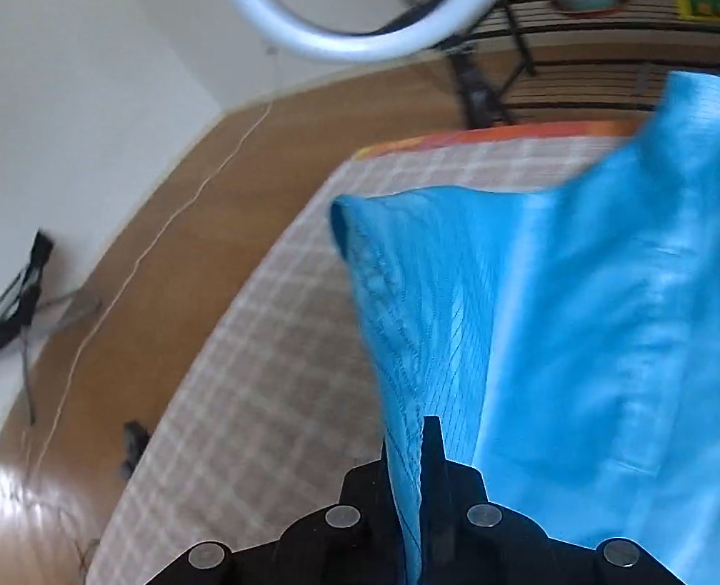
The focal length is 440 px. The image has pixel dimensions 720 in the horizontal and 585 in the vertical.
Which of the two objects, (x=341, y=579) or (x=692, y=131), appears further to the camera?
(x=692, y=131)

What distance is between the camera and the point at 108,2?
1.854 meters

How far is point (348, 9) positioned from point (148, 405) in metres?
1.574

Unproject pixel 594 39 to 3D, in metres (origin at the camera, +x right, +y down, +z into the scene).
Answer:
(0.651, -0.753, 0.999)

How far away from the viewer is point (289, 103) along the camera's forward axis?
1.972m

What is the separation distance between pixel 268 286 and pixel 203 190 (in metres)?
1.540

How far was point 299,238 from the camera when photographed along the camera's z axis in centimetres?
49.6

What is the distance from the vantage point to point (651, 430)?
0.579 feet

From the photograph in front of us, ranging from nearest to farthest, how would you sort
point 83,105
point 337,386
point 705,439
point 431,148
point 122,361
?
point 705,439 < point 337,386 < point 431,148 < point 122,361 < point 83,105

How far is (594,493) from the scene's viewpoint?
17.5 cm

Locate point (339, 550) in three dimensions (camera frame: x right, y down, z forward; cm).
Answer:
(-0.5, 4.7, 7.1)

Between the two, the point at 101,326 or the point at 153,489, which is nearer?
the point at 153,489

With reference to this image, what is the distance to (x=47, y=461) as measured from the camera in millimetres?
1308

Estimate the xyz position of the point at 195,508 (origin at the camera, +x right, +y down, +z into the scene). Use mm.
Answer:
(-147, 181, 329)

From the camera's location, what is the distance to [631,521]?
154 mm

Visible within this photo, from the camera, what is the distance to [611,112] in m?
0.806

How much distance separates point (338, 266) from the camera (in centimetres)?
41.8

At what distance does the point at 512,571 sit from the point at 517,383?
18.4 cm

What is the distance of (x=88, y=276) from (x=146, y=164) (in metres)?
0.718

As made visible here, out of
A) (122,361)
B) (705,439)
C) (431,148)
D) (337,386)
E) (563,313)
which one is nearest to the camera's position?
(705,439)

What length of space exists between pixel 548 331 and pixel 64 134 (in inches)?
102.27

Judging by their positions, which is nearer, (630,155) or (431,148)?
(630,155)

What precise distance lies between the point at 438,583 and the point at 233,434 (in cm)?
33.0
